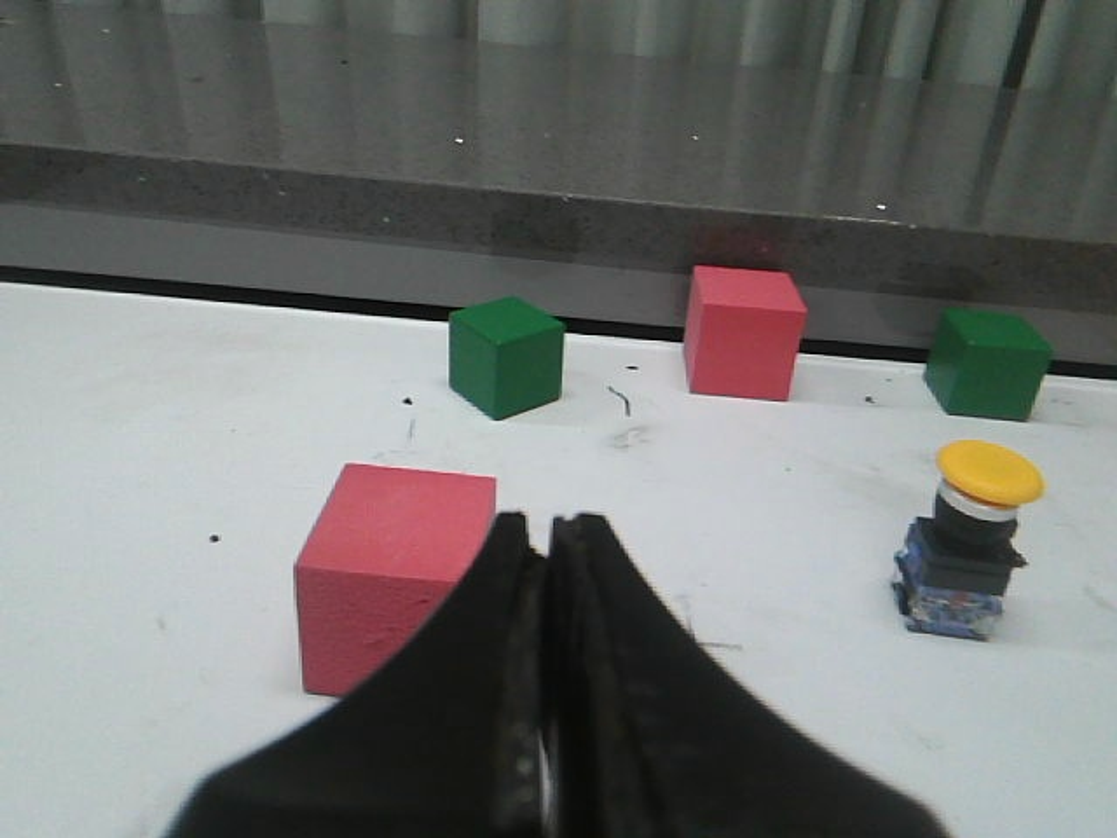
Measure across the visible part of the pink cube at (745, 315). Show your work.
Physical size: about 8.1 cm
Opposite edges: (739, 395), (750, 269)
Size in pixels = sqrt((750 - 739)^2 + (395 - 269)^2) = 126 px
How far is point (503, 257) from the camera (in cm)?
57.0
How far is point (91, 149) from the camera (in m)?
0.553
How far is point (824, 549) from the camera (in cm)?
40.1
